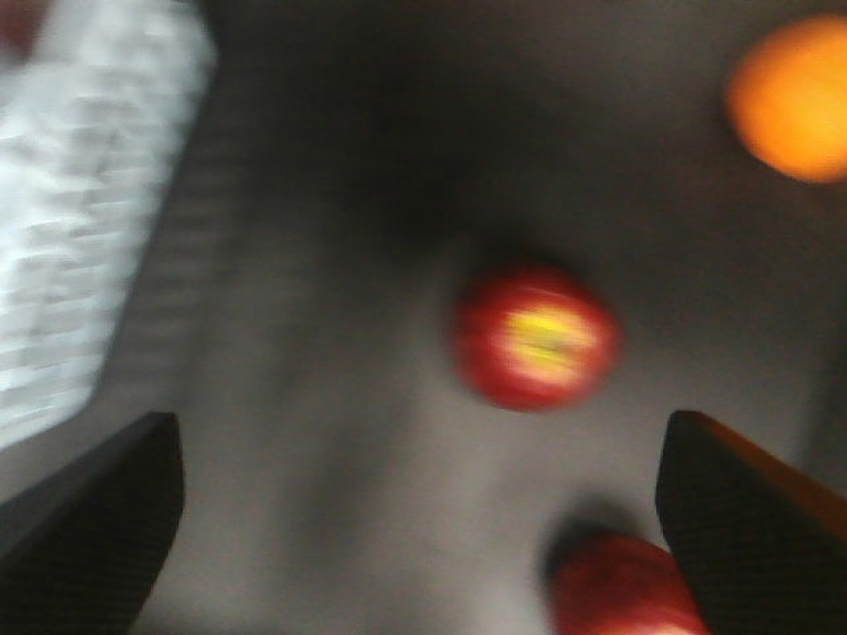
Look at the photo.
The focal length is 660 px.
> Suppose the image is rotated so its left edge becomes the top edge. Would the dark apple be below or above the orange at (786, 89)?
Above.
> A tight bounding box around the dark apple must grow to also include the orange at (786, 89). Which side edge has to be pushed outward, the left or right one?
Right.
